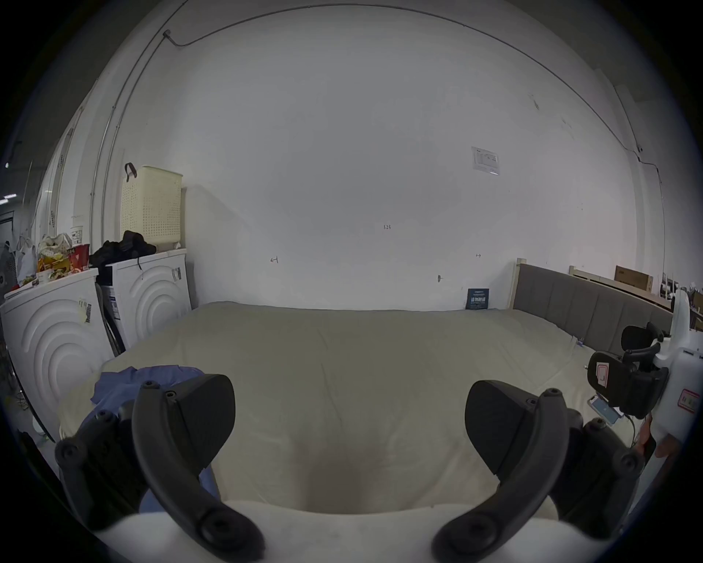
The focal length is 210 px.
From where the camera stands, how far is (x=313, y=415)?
411 mm

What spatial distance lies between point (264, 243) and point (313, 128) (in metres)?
0.753

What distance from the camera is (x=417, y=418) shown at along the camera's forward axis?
401mm

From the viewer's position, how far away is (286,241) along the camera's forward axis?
1135 millimetres

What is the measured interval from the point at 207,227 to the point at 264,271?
19.83 inches

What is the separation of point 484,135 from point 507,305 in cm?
119.8

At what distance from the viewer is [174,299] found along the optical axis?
3.008 ft

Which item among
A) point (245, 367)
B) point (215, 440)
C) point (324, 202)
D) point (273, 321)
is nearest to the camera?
point (215, 440)

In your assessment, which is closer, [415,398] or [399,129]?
[415,398]

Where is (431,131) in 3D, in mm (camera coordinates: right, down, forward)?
(489, -925, 992)

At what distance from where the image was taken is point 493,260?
1160 millimetres

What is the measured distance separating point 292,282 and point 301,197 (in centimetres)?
48.9

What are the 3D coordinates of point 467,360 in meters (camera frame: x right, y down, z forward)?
(0.406, 0.272, 0.624)

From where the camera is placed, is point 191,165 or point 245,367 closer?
point 245,367

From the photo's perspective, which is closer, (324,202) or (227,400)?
(227,400)

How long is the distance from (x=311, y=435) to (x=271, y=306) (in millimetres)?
971

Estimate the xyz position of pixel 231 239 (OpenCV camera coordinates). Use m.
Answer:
(-0.737, -0.262, 1.125)

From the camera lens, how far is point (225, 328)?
0.805 m

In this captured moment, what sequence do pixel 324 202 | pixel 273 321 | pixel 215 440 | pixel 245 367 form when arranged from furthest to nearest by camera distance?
pixel 324 202 > pixel 273 321 > pixel 245 367 > pixel 215 440

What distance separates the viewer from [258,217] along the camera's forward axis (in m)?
1.103

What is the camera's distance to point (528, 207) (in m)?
1.075

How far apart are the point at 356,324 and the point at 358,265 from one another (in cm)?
35.9

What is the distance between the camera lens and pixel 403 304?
1.214 metres
